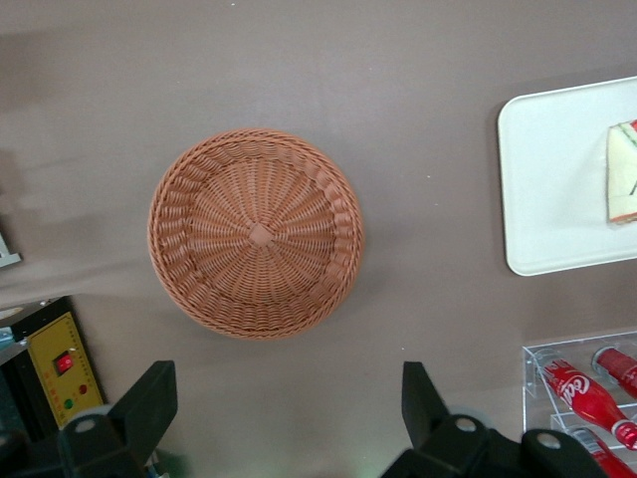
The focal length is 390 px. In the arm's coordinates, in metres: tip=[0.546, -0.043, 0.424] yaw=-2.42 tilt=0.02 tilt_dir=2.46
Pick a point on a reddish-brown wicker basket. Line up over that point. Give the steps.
Reddish-brown wicker basket: at (257, 238)
Spot straight below the gripper: (310, 229)
Offset right in the image ≈ -0.079 m
Offset up in the image ≈ -0.012 m
Image right, in the arm's axes = (cos(yaw), sin(yaw)) = (cos(-2.42), sin(-2.42)) = (-0.751, -0.661)
Image up, in the arm's axes = (-sin(yaw), cos(yaw)) = (0.661, -0.751)
Move = offset right × image right + offset up × image up = -0.079 × (-0.751, -0.661) + (-0.012) × (0.661, -0.751) = (0.051, 0.061) m
Goal = tip + move = (0.546, -0.043) + (0.051, 0.061) = (0.597, 0.018) m
Distance to move = √(0.051² + 0.061²) = 0.080 m
Lined up before the move (within 0.02 m)? 0.080 ≥ 0.02, so no
